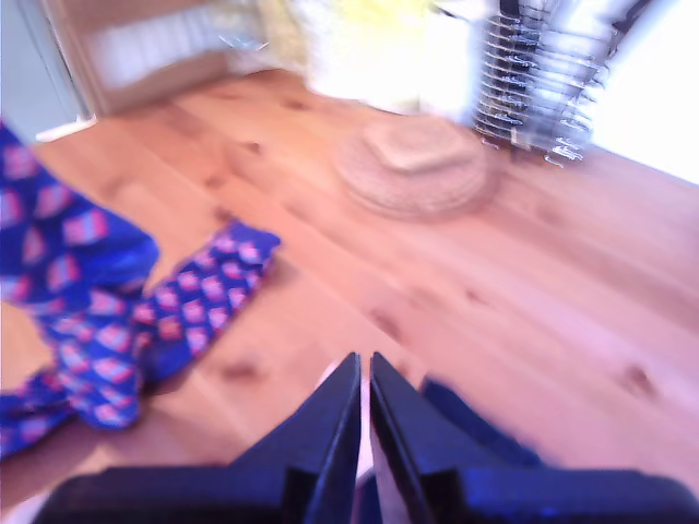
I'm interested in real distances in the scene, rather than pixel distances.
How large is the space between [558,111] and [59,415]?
0.609 metres

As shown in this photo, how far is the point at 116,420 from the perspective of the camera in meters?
0.358

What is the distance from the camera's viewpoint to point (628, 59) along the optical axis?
56.4cm

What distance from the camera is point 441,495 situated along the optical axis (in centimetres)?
6.2

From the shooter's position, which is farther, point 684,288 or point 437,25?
point 437,25

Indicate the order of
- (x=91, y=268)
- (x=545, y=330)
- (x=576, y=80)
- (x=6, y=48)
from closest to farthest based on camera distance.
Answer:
(x=91, y=268) → (x=545, y=330) → (x=576, y=80) → (x=6, y=48)

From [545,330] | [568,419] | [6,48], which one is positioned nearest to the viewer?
[568,419]

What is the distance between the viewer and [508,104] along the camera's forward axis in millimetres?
626

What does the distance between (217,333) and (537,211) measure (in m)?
0.370

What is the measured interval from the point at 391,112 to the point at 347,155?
180 millimetres

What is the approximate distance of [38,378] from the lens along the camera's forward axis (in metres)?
0.370

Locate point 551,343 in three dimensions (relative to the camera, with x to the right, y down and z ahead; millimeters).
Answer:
(166, 68, 426)

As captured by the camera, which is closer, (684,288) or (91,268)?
(91,268)

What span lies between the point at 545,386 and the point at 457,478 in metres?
0.372

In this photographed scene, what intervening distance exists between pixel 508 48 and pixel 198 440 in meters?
0.528

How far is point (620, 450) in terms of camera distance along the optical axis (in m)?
0.355

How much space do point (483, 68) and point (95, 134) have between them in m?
0.547

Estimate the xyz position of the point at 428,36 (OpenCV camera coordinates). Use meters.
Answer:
(0.093, -0.296, 0.644)

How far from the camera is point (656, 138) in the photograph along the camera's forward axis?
23.36 inches

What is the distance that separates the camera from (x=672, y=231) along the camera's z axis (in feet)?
1.728

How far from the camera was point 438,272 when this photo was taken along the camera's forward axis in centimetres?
49.2

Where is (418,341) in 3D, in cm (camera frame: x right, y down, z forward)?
(5.4, 6.7, 43.1)

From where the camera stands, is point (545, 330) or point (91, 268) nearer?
point (91, 268)
